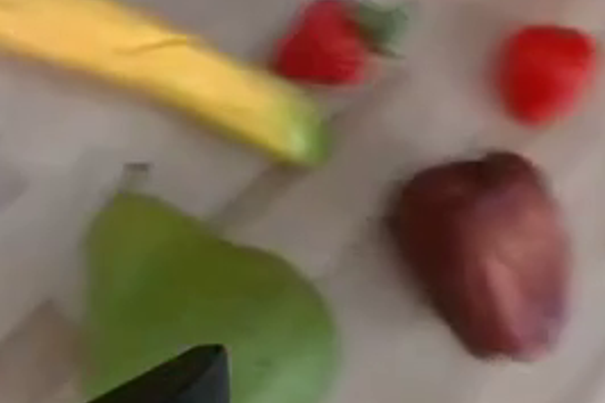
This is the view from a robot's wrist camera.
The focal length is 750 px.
Operator: Measuring each object's horizontal distance from the right edge of the image, which is closer, the green pear seen at (199, 322) or the dark red fruit seen at (481, 251)?
Robot: The dark red fruit.
Operator: If the dark red fruit seen at (481, 251) were shoved straight away from the green pear seen at (199, 322), which way would it slide in the camera's view, right or left?
Robot: Right.
Operator: Ranked by vertical place in the image, with rank 1 nearest the top edge, which of the dark red fruit seen at (481, 251) or the green pear seen at (199, 322) has the lower-numbered rank?
Robot: The dark red fruit.
